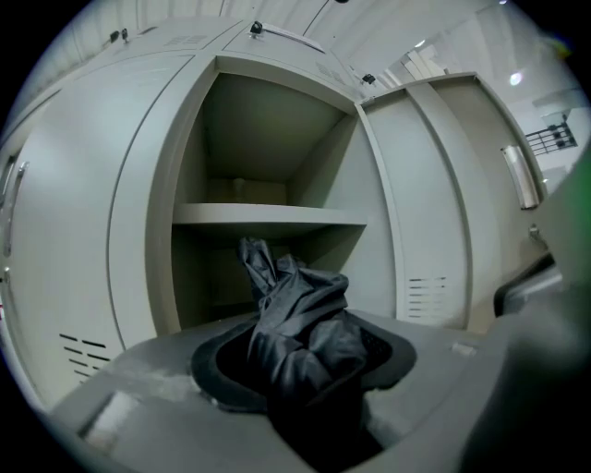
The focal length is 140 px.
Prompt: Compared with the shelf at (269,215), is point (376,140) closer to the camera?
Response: no

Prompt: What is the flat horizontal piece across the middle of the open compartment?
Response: A shelf

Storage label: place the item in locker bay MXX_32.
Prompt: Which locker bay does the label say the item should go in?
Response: The item should go in locker bay MXX_32.

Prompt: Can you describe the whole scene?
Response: A fisheye view shows a light grey metal locker with its door swung open to the right. A bundle of shiny black fabric is held in front of the compartment, with a dark grey gripper part at the bottom of the view. More closed locker doors with vent slots are on the left, and a bright ceiling is visible above.

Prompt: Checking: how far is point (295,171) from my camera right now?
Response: 44.4 centimetres

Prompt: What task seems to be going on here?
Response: Putting a dark fabric item into a locker, or taking it out

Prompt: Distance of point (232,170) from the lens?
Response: 38.4 centimetres

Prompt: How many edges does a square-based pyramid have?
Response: Eight edges

